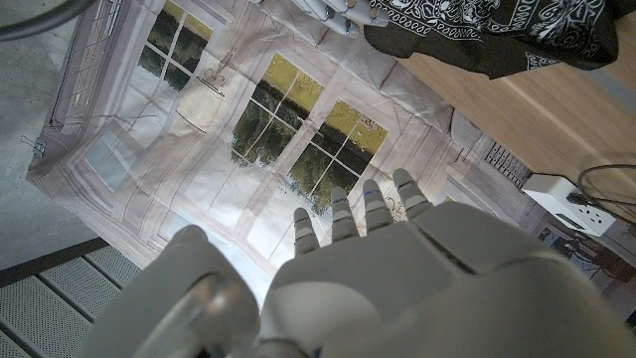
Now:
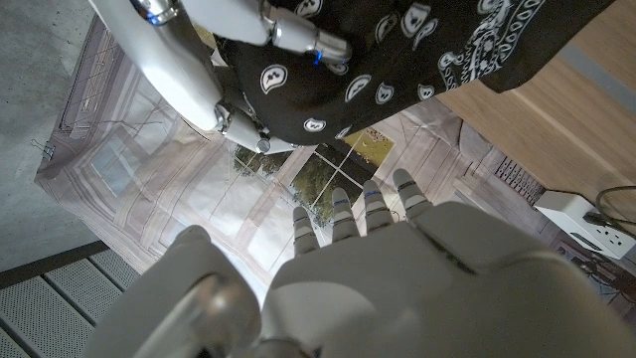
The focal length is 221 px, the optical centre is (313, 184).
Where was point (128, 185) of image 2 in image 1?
[124, 179]
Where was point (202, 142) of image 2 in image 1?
[198, 135]
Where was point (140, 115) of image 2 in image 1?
[134, 109]
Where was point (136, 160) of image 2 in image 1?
[131, 154]
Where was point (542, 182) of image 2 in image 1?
[529, 166]
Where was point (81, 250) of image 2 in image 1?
[78, 248]
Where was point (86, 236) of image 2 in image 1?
[82, 234]
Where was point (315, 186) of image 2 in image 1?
[312, 175]
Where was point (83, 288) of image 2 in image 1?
[80, 287]
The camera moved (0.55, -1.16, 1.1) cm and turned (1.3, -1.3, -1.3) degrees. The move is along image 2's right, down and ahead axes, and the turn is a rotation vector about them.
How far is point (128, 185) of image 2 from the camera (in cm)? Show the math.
In image 1: (124, 179)
Lens distortion: small
Corrected for the turn = (124, 179) rotated by (-1.3, 1.3, 1.3) degrees = (133, 180)
Parallax in x = 133 − 128 = 5 px, too small to triangulate
Depth ≈ 61.5 cm
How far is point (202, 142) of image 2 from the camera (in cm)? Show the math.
In image 1: (198, 135)
Lens distortion: small
Corrected for the turn = (198, 135) rotated by (-1.3, 1.3, 1.3) degrees = (206, 138)
Parallax in x = 206 − 202 = 4 px, too small to triangulate
Depth ≈ 60.5 cm
